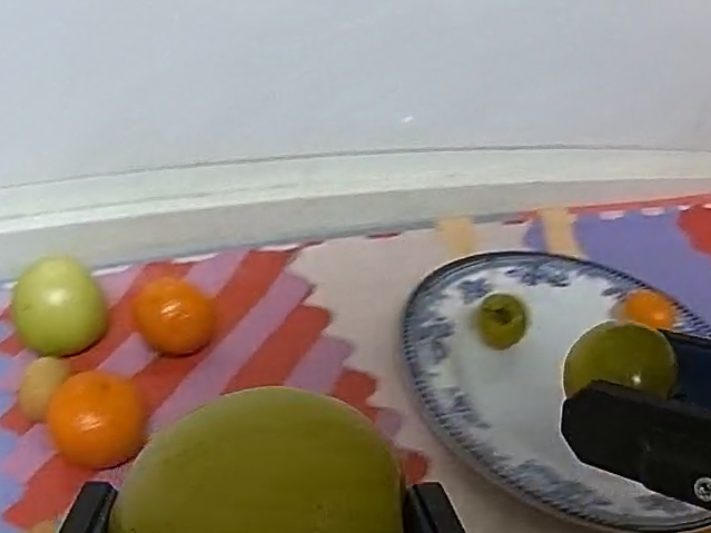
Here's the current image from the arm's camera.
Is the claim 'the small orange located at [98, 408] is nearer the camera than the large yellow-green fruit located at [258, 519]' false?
Yes

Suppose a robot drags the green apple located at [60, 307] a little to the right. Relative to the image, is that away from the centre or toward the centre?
Toward the centre

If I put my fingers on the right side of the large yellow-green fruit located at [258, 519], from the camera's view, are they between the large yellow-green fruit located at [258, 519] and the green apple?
No

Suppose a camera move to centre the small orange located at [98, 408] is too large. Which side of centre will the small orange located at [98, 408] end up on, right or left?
Right

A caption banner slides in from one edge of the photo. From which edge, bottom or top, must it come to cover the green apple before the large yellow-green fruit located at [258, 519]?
Top

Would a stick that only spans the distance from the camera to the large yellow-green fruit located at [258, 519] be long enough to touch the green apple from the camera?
No

